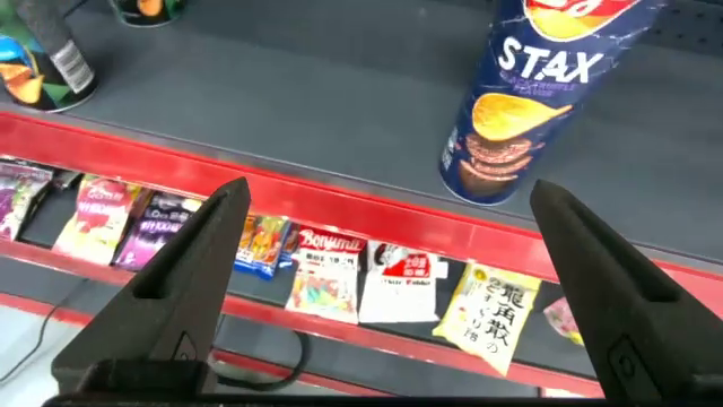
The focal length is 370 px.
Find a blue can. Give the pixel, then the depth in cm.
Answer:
(542, 91), 19.2 cm

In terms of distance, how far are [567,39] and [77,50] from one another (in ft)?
1.120

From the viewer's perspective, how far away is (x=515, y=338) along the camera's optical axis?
624 mm

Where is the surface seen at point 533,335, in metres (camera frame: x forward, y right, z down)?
(0.660, 0.304, 0.226)

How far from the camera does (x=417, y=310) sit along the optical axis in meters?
0.644

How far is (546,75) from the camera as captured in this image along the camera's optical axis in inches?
7.23

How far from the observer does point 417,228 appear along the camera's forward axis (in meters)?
0.286

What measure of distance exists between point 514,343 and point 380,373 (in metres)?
0.451

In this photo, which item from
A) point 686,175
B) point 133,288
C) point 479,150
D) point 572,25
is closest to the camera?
point 133,288

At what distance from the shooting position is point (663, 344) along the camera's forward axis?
70 mm

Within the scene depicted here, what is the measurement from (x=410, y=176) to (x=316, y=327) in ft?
1.454

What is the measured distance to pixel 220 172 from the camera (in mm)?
289

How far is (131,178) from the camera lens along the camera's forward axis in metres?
0.305

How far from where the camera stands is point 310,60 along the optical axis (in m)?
0.367

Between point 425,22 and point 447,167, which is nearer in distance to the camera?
point 447,167

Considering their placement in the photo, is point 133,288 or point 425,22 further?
point 425,22

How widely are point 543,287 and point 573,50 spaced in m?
0.623

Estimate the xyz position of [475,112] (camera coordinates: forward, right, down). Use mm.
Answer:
(228, 70, -58)
